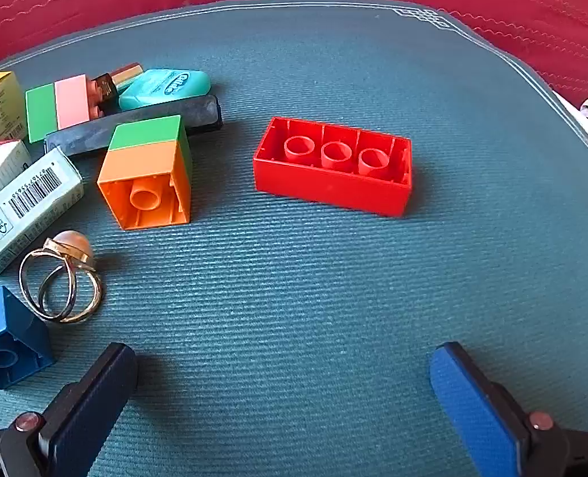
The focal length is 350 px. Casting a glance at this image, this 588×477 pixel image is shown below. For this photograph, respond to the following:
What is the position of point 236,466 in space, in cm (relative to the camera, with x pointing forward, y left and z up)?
(8.8, 1.7, -6.8)

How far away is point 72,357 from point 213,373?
5.5cm

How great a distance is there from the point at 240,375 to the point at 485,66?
0.34m

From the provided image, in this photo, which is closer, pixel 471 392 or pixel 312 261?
pixel 471 392

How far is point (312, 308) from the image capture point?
0.399ft

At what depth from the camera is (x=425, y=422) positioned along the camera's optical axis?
9.6 cm

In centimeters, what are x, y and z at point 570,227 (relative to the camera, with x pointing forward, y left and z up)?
(15.0, -15.4, 0.7)

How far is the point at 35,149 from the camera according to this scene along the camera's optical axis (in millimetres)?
178

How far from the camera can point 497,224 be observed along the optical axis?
148 millimetres

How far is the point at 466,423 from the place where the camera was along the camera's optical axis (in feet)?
0.26

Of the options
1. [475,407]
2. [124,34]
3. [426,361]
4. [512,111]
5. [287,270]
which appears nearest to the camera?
[475,407]

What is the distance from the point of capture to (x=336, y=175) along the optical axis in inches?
5.24

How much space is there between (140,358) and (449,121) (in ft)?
0.70

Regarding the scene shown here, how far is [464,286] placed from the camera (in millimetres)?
127

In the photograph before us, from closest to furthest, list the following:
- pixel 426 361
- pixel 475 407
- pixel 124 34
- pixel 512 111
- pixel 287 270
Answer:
pixel 475 407
pixel 426 361
pixel 287 270
pixel 512 111
pixel 124 34

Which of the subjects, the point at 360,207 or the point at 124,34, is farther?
the point at 124,34

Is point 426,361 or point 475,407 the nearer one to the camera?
point 475,407

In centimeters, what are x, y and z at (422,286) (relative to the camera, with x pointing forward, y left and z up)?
(12.8, -4.9, -1.8)

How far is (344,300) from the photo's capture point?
0.12m

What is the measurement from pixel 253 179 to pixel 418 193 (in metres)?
0.08

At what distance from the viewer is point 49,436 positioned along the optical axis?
0.178ft

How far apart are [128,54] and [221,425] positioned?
12.58 inches

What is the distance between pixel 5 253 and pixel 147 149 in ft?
0.27
